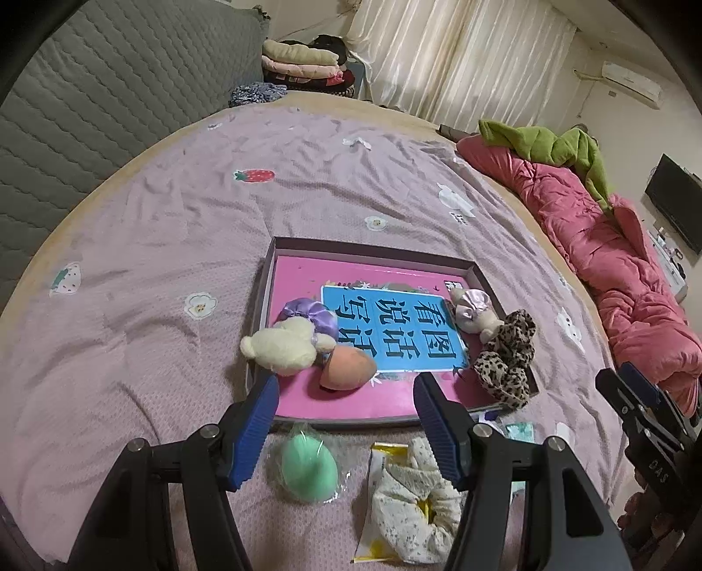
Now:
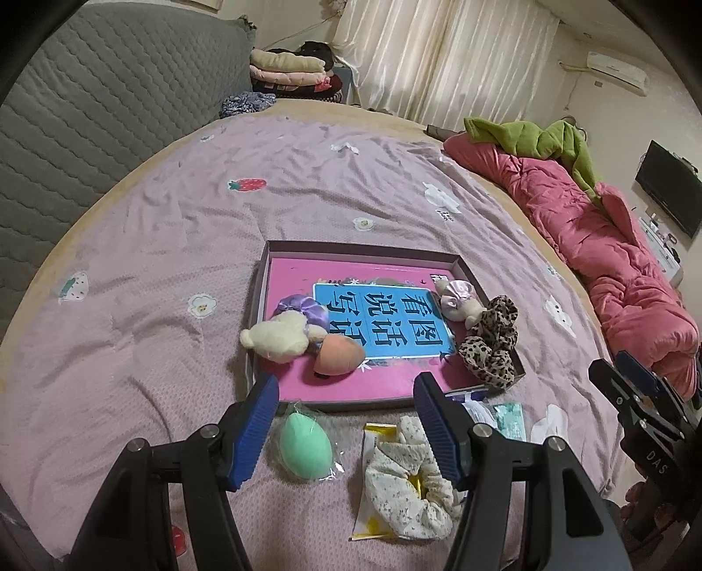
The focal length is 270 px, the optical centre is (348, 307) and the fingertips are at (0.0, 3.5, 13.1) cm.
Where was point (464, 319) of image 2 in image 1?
[480, 332]
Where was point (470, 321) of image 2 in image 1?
[486, 335]
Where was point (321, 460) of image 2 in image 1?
[325, 482]
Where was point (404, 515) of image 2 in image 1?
[411, 541]
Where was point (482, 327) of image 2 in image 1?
[499, 342]
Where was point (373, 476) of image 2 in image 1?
[381, 501]
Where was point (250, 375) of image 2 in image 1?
[251, 388]
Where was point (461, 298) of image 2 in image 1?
[477, 309]
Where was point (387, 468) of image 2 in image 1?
[396, 494]
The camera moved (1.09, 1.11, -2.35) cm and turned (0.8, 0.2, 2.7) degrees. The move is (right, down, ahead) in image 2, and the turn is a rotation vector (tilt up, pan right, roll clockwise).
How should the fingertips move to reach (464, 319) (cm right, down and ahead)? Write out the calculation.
In image 1: (480, 332)
Lens distortion: too large to triangulate
Depth by eye ≈ 32.4 cm
Right of the camera ≈ 15.0 cm
Down from the camera ≈ 1.6 cm
From the fingertips = (right, down, depth) - fingertips = (15.0, 1.6, 32.4) - (0.0, 3.5, 13.1) = (15.0, -1.9, 19.3) cm
Between the fingers? no
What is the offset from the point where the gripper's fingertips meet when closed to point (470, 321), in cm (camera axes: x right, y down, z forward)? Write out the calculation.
In image 1: (486, 335)
Lens distortion: too large to triangulate
Depth by eye ≈ 30.3 cm
Right of the camera ≈ 14.8 cm
Down from the camera ≈ 1.8 cm
From the fingertips = (right, down, depth) - fingertips = (14.8, 1.8, 30.3) - (0.0, 3.5, 13.1) = (14.8, -1.7, 17.2) cm
Between the fingers? no
